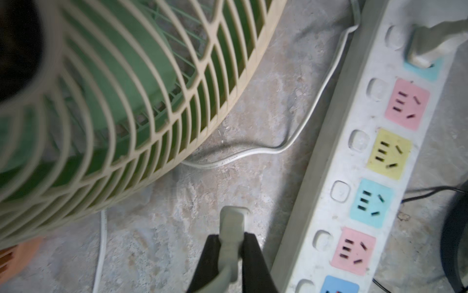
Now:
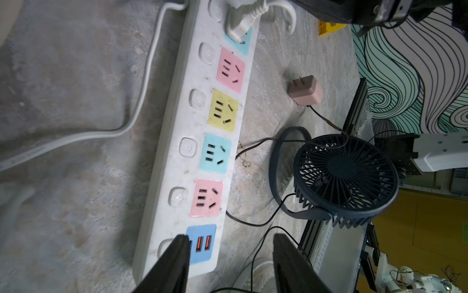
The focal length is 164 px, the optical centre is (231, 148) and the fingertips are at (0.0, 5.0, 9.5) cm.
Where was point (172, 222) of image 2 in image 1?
[313, 265]
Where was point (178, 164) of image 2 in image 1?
[328, 207]
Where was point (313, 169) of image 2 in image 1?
out of view
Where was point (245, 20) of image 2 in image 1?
[449, 42]
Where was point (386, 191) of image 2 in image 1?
out of view
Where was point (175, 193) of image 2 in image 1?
[321, 237]
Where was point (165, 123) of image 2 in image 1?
[314, 161]
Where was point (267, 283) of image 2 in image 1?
out of view
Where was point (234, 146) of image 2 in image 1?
[397, 197]
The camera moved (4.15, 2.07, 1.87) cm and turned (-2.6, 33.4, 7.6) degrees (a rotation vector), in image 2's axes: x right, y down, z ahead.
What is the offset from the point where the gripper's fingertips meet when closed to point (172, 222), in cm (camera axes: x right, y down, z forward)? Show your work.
Match in image 1: (313, 265)
Lens distortion: small
Corrected for the turn = (313, 265) rotated by (2.6, -33.4, -7.6) degrees = (223, 237)
Parallax in x = 223 - 172 = 51 px
Pixels from centre = 223 - 231 = -8 px
Depth = (focal length * move right - pixels from centre * move ahead) / parallax = (164 * 4.15 - (-8) * 1.87) / 51 = (680.6 - (-14.96)) / 51 = 695.56 / 51 = 13.6 cm
Right of the camera ≈ -4.8 cm
Down from the camera ≈ 5.8 cm
Offset = (right, down, depth) - fingertips = (-4.8, 5.8, 13.6) - (0.0, 5.0, 9.5) = (-4.8, 0.8, 4.1) cm
Is that point where the fingertips would close? no
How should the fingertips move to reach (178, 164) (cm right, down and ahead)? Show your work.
Match in image 1: (328, 207)
Lens distortion: small
Corrected for the turn = (328, 207) rotated by (2.6, -33.4, -7.6) degrees = (228, 185)
Parallax in x = 228 - 178 = 50 px
Pixels from centre = 228 - 231 = -3 px
Depth = (focal length * move right - pixels from centre * move ahead) / parallax = (164 * 4.15 - (-3) * 1.87) / 50 = (680.6 - (-5.61)) / 50 = 686.21 / 50 = 13.7 cm
Right of the camera = (x - centre x) * depth / focal length = (178 - 231) * 13.7 / 164 = -4.4 cm
Down from the camera = (y - centre y) * depth / focal length = (164 - 148) * 13.7 / 164 = 1.3 cm
Offset = (right, down, depth) - fingertips = (-4.4, 1.3, 13.7) - (0.0, 5.0, 9.5) = (-4.4, -3.7, 4.2) cm
Is that point where the fingertips would close? no
